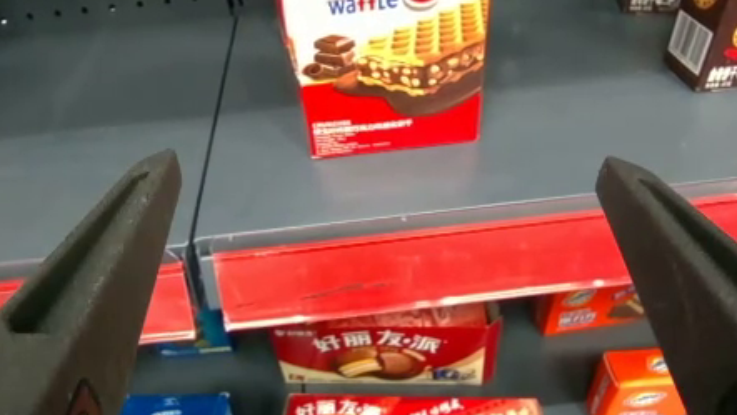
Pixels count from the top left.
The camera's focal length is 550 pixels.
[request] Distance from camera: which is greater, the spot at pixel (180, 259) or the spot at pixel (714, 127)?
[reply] The spot at pixel (714, 127)
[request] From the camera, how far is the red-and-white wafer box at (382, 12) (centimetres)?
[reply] Roughly 26.4 cm
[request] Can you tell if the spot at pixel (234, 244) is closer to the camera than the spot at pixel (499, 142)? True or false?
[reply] True
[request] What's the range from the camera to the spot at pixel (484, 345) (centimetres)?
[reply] Roughly 59.5 cm
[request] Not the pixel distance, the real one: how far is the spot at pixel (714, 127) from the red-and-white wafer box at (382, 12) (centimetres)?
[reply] Roughly 20.1 cm
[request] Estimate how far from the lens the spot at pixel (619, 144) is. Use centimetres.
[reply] Roughly 30.6 cm
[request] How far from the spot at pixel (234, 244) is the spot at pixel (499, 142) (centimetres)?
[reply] Roughly 15.9 cm
